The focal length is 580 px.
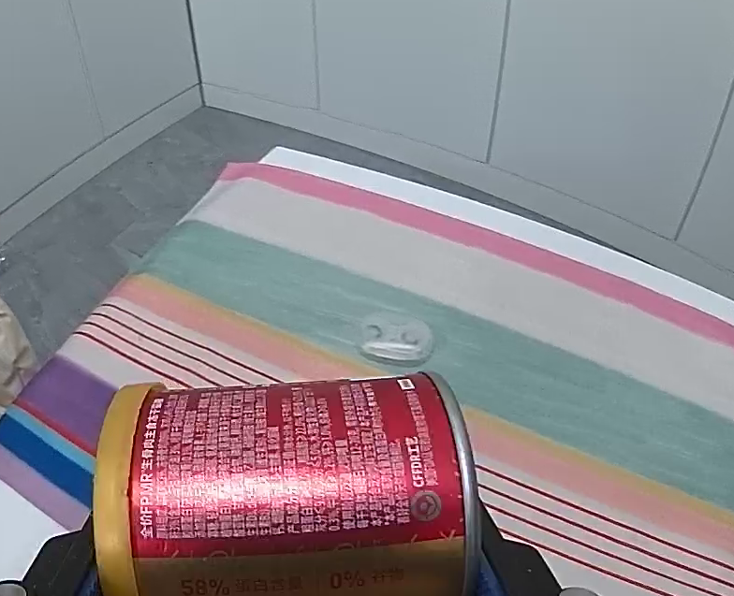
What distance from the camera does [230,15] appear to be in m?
1.39

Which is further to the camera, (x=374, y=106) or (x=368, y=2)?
(x=374, y=106)

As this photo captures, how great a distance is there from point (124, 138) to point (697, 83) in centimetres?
139.7

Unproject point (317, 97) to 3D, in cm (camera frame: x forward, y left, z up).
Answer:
(144.3, 11.7, 52.4)

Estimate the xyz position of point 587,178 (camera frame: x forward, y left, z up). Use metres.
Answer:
(1.192, -0.490, 0.266)

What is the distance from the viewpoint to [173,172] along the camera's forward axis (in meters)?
1.41

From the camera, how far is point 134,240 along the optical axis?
4.009 ft

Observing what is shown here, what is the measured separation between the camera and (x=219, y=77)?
1.56 metres

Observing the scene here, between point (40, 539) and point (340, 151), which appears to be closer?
point (40, 539)

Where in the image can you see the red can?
(285, 506)

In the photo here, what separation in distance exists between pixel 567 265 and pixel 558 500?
239 millimetres

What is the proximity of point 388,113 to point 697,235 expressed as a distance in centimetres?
77.8

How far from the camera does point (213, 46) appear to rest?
1.49 m

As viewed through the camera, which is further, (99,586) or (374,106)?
(374,106)

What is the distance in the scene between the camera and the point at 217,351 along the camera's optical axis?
17.13 inches

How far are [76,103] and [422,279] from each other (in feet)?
3.84

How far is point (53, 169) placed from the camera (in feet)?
4.18

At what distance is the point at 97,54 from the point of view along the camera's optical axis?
1245 mm
